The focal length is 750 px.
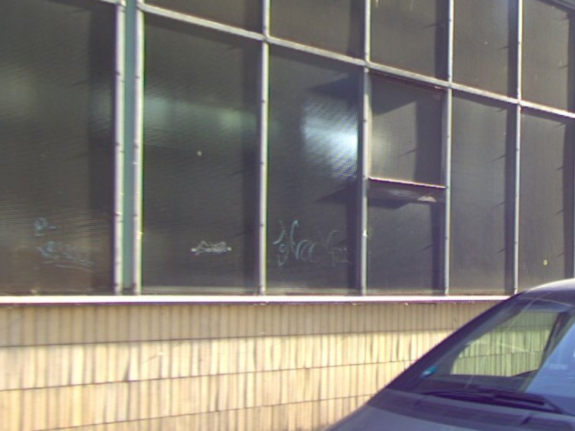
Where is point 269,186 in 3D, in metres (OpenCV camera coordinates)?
(-0.12, -0.21, 5.97)

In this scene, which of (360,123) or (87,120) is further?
(360,123)

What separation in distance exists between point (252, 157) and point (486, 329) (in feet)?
9.35

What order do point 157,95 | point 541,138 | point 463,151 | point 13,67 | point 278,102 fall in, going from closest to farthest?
point 13,67 < point 157,95 < point 278,102 < point 463,151 < point 541,138

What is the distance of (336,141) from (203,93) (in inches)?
46.1

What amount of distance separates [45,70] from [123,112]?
517 millimetres

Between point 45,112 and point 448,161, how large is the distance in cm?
348

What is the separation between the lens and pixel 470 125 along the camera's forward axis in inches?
283

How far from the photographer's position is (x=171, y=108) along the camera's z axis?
218 inches

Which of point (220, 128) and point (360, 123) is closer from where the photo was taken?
point (220, 128)

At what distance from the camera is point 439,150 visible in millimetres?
6902

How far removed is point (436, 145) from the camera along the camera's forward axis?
6.89 m

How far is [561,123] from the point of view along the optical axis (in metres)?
7.83

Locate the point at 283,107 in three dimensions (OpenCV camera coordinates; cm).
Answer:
(-1, -81, 604)

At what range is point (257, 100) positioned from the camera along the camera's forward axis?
19.6 feet

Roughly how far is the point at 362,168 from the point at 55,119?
2.46 meters

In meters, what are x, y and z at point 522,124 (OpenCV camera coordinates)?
(2.41, -0.90, 7.53)

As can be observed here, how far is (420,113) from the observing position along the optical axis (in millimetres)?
6852

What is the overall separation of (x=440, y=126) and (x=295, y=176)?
172cm

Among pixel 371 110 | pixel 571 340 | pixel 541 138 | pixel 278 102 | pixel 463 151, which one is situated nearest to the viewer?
pixel 571 340

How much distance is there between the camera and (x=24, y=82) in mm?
5087

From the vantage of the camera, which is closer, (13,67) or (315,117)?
(13,67)

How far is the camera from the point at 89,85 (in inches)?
208
